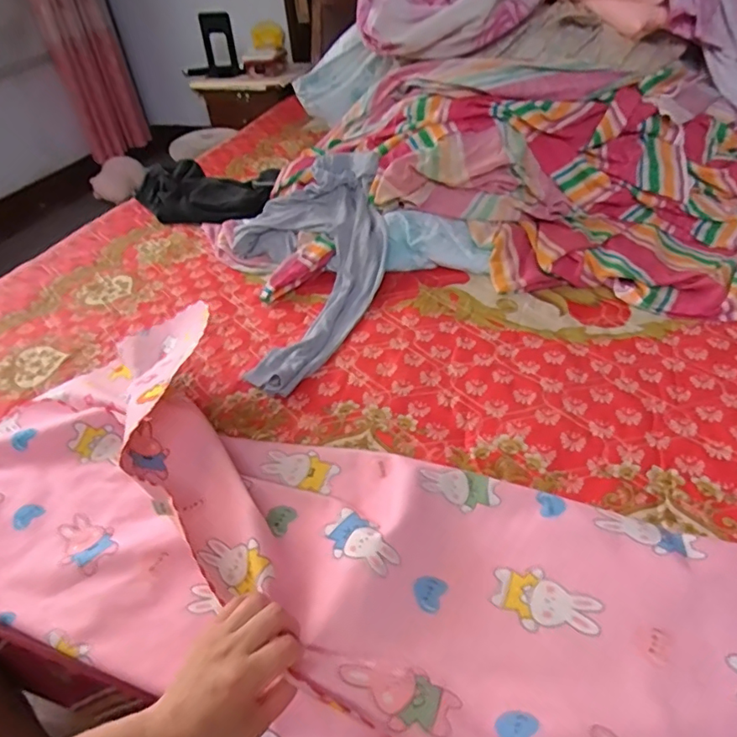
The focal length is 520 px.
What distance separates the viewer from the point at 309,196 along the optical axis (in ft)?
3.461

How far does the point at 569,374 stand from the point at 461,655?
430mm

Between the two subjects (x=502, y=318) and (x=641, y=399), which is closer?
(x=641, y=399)

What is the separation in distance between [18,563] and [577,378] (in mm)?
731

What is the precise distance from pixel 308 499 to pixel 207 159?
1.306m

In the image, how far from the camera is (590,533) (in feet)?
1.744

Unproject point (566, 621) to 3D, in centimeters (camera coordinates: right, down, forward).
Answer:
(17.8, 22.8, 47.0)

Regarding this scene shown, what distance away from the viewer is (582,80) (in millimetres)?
1009

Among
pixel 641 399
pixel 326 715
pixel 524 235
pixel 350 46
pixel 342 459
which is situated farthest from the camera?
pixel 350 46

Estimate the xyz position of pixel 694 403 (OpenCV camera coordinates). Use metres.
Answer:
(0.437, 0.047, 0.699)

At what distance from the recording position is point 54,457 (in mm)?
691

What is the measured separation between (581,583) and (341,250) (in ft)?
2.286

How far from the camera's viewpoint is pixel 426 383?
0.747 meters

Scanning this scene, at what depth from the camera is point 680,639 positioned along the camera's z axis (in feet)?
1.454

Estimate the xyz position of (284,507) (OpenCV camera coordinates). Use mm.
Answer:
(-93, 153, 575)

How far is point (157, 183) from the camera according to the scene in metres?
1.272

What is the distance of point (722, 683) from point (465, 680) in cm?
20.3

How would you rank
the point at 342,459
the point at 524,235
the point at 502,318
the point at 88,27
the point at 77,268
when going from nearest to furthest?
1. the point at 342,459
2. the point at 502,318
3. the point at 524,235
4. the point at 77,268
5. the point at 88,27

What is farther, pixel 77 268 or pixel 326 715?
pixel 77 268

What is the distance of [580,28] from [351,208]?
0.596 meters

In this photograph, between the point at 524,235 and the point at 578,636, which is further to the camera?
the point at 524,235

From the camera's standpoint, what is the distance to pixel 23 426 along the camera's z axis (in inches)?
28.24

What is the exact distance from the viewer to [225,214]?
1.186 metres
